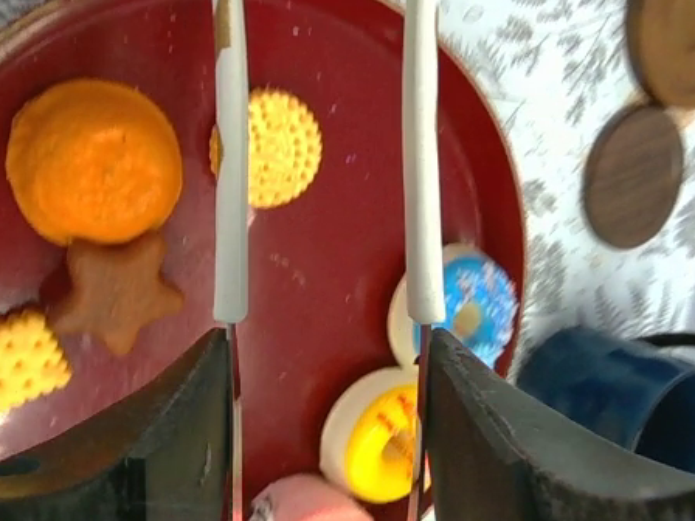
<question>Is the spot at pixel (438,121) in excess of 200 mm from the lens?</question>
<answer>Yes.</answer>
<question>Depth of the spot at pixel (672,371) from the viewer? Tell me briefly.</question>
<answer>Depth: 359 mm.</answer>
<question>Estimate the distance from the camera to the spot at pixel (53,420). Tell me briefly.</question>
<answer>About 266 mm.</answer>
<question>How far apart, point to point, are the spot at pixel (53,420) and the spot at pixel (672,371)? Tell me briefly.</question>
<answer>~305 mm</answer>
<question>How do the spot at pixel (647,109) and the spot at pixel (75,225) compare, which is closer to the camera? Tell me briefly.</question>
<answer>Looks like the spot at pixel (75,225).</answer>
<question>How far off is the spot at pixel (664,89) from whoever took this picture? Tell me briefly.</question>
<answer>404 mm, roughly.</answer>
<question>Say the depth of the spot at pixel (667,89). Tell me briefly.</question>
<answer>Around 406 mm.</answer>
